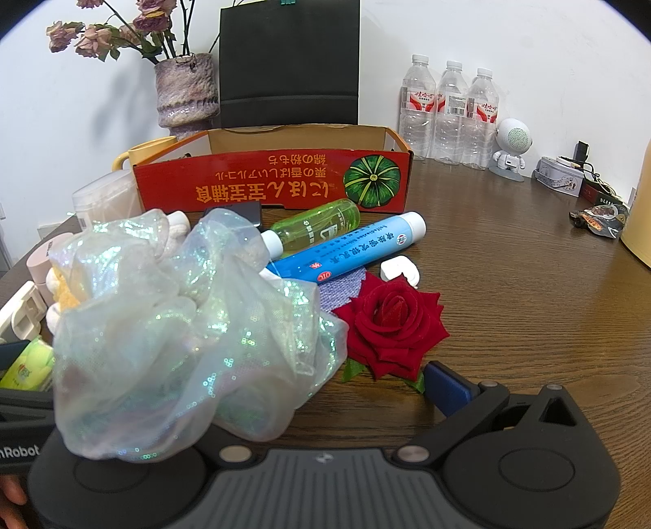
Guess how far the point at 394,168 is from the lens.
28.1 centimetres
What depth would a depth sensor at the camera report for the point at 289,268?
19.8 centimetres
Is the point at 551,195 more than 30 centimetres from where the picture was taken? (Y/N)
Y
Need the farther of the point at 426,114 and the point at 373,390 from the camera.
the point at 426,114
